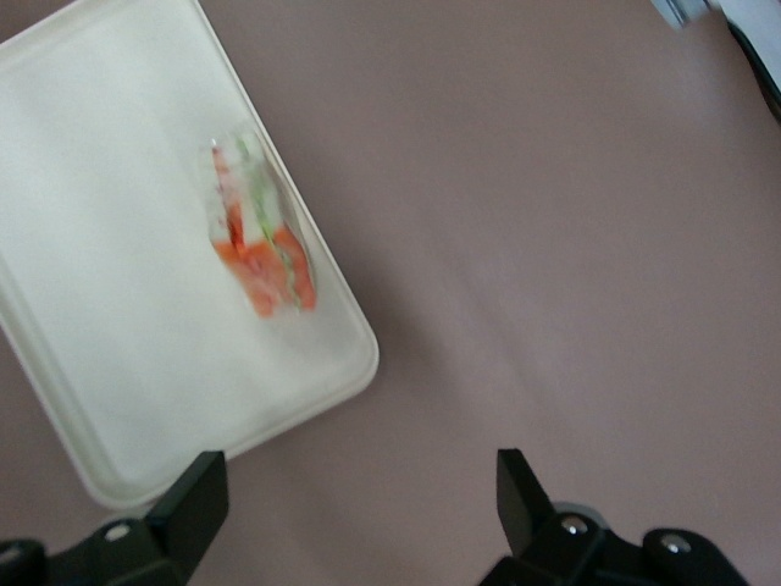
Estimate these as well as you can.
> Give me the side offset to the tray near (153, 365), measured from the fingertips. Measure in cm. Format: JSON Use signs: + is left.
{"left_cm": 19.1}
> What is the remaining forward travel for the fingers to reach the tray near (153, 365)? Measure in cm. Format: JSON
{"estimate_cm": 22.7}
